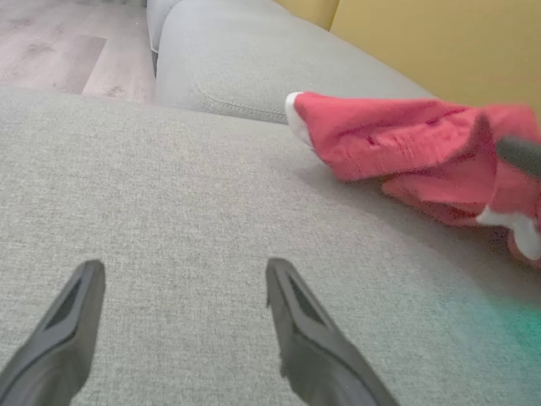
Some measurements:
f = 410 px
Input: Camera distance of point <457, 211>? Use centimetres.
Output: 30 centimetres
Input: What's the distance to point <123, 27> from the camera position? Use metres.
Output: 2.46 metres
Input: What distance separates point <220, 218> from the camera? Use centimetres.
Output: 24 centimetres
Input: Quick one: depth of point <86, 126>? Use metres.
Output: 0.31 metres
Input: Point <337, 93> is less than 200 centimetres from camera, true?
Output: Yes
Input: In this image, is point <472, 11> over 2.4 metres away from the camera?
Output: No
